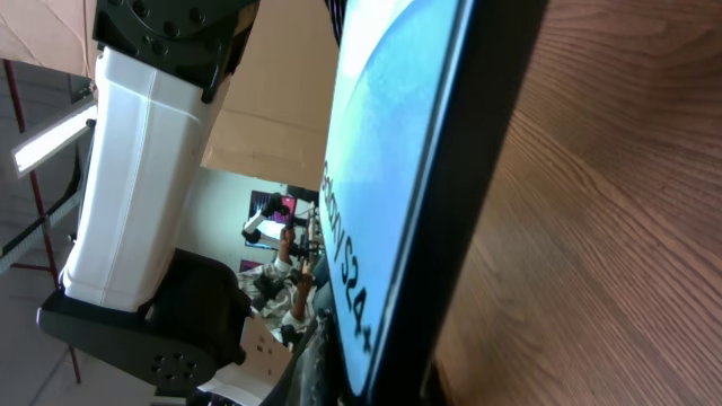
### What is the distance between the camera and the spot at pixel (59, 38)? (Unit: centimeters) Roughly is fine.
68 centimeters.

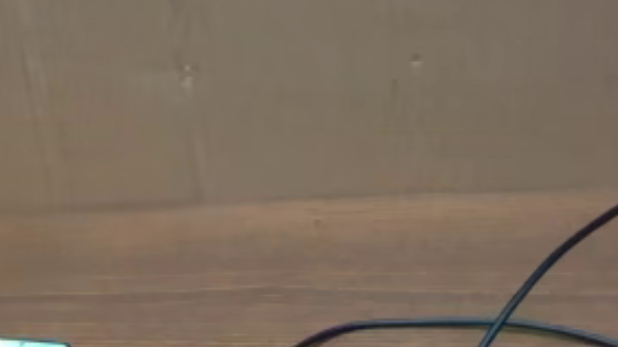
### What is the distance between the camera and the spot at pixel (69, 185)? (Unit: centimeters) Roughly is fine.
66 centimeters.

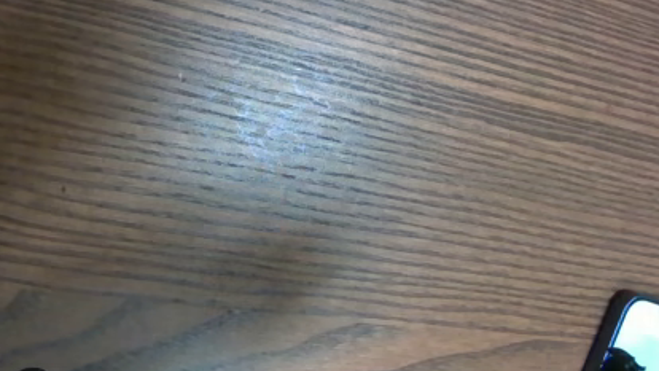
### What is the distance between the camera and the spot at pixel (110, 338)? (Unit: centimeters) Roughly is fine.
16 centimeters.

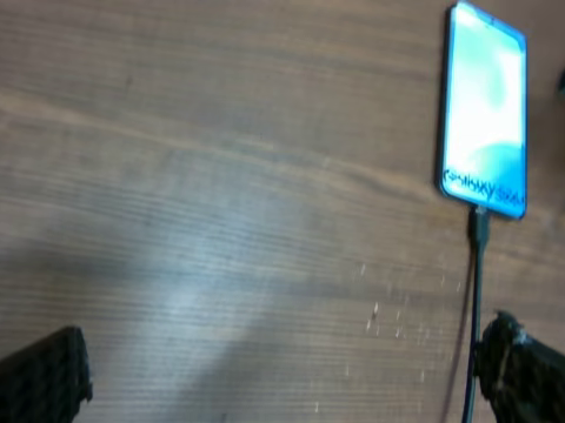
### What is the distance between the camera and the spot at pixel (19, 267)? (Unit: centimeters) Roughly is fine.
16 centimeters.

